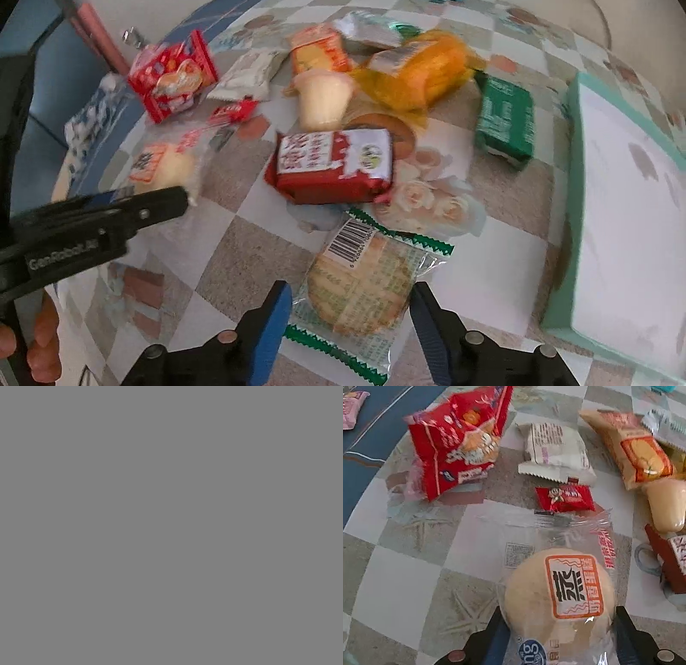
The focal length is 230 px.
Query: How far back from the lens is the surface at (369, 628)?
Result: 13.8 centimetres
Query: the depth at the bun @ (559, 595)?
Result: 9.7 centimetres
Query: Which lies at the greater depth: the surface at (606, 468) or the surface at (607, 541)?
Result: the surface at (606, 468)
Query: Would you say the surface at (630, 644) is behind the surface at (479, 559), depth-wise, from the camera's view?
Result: no
